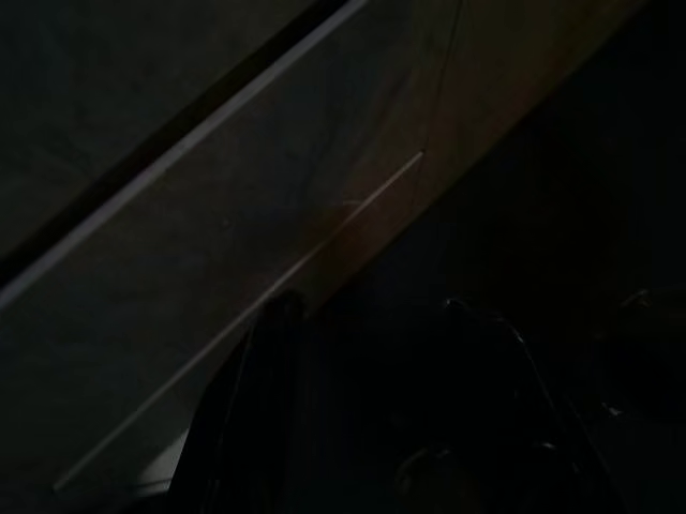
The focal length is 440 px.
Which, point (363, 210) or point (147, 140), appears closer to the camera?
point (147, 140)

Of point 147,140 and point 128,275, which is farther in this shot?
point 128,275

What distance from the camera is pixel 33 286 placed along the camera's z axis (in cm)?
19.1

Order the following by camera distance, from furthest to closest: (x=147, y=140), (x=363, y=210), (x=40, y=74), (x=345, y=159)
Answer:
1. (x=363, y=210)
2. (x=345, y=159)
3. (x=147, y=140)
4. (x=40, y=74)

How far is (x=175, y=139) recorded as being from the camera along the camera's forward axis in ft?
0.628

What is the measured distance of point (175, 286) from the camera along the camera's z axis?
0.287 meters

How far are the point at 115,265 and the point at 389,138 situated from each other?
252 millimetres

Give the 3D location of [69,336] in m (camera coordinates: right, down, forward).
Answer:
(-0.154, 0.047, 0.237)

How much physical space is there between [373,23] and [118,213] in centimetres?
16.8

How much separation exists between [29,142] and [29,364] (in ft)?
0.473

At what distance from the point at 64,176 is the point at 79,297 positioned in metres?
0.082

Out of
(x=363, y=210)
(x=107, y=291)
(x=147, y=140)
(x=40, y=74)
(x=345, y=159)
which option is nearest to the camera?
(x=40, y=74)

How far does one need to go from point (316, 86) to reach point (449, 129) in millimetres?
294

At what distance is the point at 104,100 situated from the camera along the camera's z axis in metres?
0.152

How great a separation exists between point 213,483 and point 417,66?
32.2cm

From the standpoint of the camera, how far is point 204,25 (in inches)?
6.29

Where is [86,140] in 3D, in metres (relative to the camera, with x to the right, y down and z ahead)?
(-0.097, -0.041, 0.158)

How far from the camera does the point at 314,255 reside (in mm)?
469

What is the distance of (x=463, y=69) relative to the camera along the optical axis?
39.7cm

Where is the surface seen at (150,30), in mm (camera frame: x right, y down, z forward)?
(-67, -75, 146)

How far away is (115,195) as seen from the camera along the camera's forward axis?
0.618 feet

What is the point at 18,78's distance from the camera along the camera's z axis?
127 millimetres

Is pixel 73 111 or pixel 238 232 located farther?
pixel 238 232
